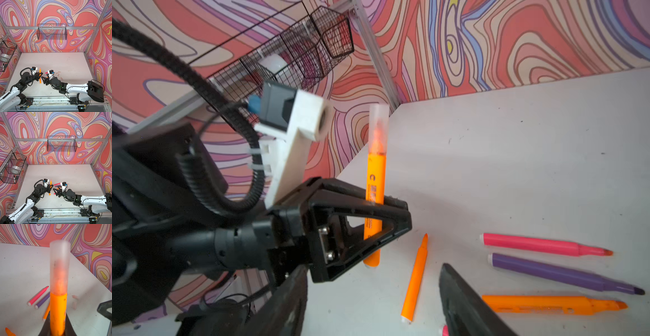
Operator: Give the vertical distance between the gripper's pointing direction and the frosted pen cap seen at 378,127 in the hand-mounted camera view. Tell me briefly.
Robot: 0.047 m up.
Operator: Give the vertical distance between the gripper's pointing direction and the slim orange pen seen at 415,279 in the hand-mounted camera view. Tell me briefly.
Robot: 0.173 m down.
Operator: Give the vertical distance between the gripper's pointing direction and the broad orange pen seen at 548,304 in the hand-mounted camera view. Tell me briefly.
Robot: 0.117 m down.
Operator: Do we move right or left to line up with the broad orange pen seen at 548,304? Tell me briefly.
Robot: That's right.
